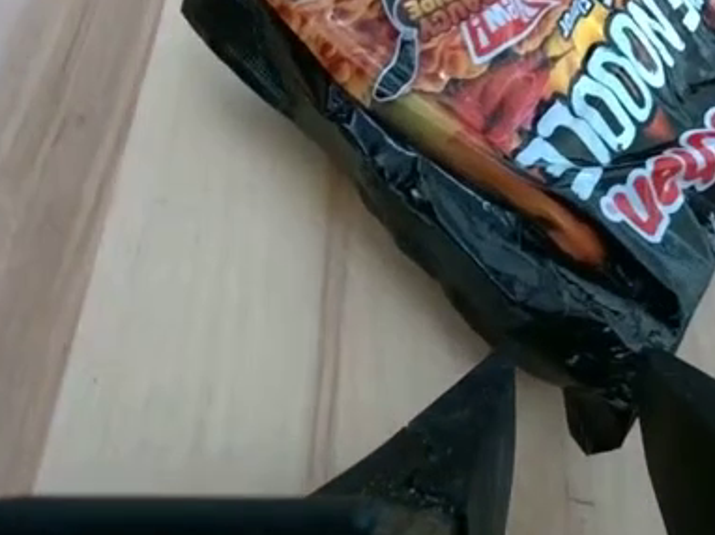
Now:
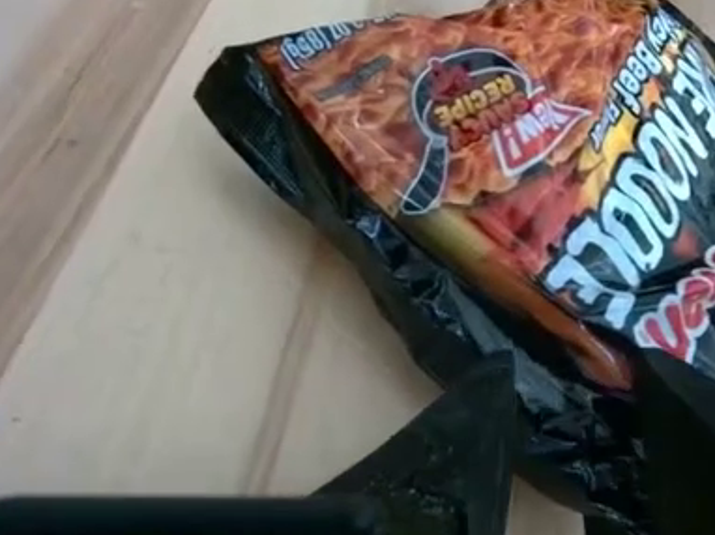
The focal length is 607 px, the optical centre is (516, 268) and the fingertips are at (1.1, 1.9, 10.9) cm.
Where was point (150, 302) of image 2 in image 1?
[190, 258]
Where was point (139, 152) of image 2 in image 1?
[144, 119]
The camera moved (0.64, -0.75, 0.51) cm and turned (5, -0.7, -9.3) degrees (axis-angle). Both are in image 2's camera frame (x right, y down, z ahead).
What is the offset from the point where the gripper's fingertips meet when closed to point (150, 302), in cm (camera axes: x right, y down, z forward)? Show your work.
In image 1: (190, 258)
Lens distortion: small
Corrected for the turn = (190, 258) rotated by (-5, 0.7, 9.3) degrees = (201, 259)
Disparity in x = 201 − 150 = 51 px
Pixels from centre = 201 − 516 = -315 px
Depth = (focal length × move right − pixels from centre × move ahead) / disparity = (607 × 0.64 − (-315) × 0.51) / 51 = (388.48 − (-160.65)) / 51 = 549.13 / 51 = 10.8 cm
Right of the camera = (x − centre x) × depth / focal length = (150 − 516) × 10.8 / 607 = -6.5 cm
Down from the camera = (y − centre y) × depth / focal length = (302 − 268) × 10.8 / 607 = 0.6 cm
From the fingertips = (right, down, depth) − fingertips = (-6.5, 0.6, 10.8) − (1.1, 1.9, 10.9) = (-7.6, -1.3, -0.1) cm
If I closed now, would that point be between the fingertips? no
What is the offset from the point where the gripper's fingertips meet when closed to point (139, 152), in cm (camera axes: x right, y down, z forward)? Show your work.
In image 1: (144, 119)
Lens distortion: small
Corrected for the turn = (144, 119) rotated by (-5, 0.7, 9.3) degrees = (186, 119)
Disparity in x = 186 − 139 = 47 px
Pixels from centre = 186 − 516 = -330 px
Depth = (focal length × move right − pixels from centre × move ahead) / disparity = (607 × 0.64 − (-330) × 0.51) / 47 = (388.48 − (-168.3)) / 47 = 556.78 / 47 = 11.8 cm
Right of the camera = (x − centre x) × depth / focal length = (139 − 516) × 11.8 / 607 = -7.3 cm
Down from the camera = (y − centre y) × depth / focal length = (152 − 268) × 11.8 / 607 = -2.3 cm
From the fingertips = (right, down, depth) − fingertips = (-7.3, -2.3, 11.8) − (1.1, 1.9, 10.9) = (-8.4, -4.2, 0.9) cm
If I closed now, would that point be between the fingertips? no
